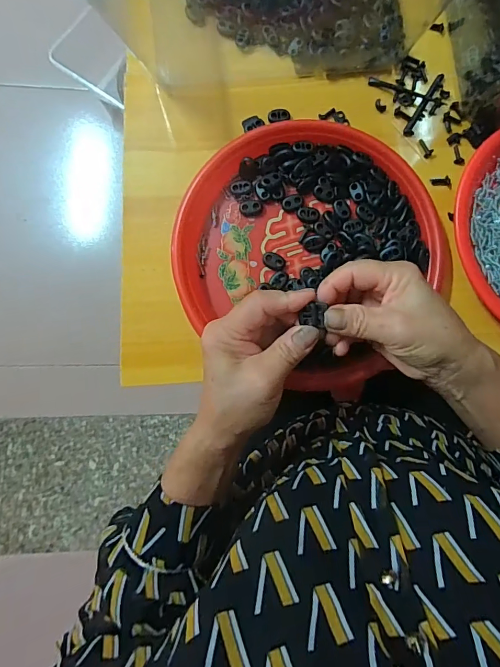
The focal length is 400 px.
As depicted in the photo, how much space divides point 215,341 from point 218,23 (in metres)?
0.326

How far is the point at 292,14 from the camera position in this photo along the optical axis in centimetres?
34.1

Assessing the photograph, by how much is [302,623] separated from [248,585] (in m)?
0.034

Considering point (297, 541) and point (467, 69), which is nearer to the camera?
point (297, 541)

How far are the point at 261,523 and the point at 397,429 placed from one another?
0.168 meters

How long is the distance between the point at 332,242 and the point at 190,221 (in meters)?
0.131

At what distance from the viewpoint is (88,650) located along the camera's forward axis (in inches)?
12.09

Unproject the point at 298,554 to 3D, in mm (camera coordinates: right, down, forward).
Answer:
(30, 119, 250)

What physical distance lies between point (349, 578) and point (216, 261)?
25.5 centimetres

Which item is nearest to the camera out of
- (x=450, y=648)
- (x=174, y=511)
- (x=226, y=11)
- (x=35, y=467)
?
(x=450, y=648)

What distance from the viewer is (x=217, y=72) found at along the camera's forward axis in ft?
1.199

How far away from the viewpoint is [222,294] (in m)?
0.374

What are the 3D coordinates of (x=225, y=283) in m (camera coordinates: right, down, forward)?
(-0.021, -0.051, 0.374)

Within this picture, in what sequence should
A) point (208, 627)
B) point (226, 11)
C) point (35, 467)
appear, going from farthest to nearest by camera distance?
point (35, 467)
point (226, 11)
point (208, 627)

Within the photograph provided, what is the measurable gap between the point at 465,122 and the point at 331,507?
1.215ft

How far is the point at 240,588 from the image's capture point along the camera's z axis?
0.245m

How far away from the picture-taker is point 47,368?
0.947 metres

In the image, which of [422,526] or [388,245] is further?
[388,245]

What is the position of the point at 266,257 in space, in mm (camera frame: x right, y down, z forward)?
(16, -74, 364)

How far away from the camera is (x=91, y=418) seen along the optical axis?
0.919m

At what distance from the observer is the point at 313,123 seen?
33.6 centimetres

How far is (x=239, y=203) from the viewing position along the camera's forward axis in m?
0.366

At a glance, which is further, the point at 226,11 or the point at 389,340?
the point at 226,11
